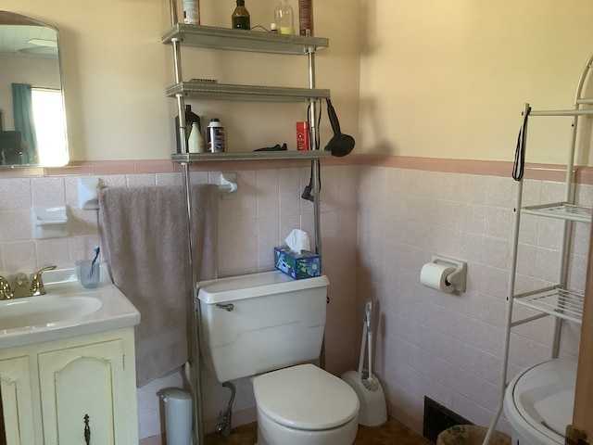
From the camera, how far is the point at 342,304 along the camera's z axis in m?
2.57

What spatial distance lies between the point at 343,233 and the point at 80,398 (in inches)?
55.7

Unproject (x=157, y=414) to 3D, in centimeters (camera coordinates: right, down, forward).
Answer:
(-61, 84, 215)

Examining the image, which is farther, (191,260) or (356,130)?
(356,130)

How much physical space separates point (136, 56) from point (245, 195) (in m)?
0.72

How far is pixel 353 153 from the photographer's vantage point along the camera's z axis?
8.16 feet

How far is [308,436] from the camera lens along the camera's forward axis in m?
1.67

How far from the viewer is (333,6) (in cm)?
232

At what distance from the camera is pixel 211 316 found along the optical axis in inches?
78.5

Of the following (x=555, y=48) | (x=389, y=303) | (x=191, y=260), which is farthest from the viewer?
(x=389, y=303)

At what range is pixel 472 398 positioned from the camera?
2002mm

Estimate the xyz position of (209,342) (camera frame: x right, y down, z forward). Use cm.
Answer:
(-35, 49, 201)

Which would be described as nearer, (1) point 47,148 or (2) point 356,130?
(1) point 47,148

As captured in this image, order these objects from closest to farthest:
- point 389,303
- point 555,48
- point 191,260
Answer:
point 555,48 → point 191,260 → point 389,303

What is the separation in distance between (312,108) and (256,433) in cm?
153

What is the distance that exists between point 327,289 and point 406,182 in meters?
0.68

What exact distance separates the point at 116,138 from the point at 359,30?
50.1 inches

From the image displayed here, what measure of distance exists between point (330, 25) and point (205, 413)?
1900 mm

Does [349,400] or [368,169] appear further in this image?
[368,169]

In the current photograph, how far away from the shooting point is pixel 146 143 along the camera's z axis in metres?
2.00

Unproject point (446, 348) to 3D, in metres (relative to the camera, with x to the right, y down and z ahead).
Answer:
(0.64, 0.54, 2.10)

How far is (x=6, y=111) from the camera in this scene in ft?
5.69

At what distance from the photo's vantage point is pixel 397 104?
2.25 meters
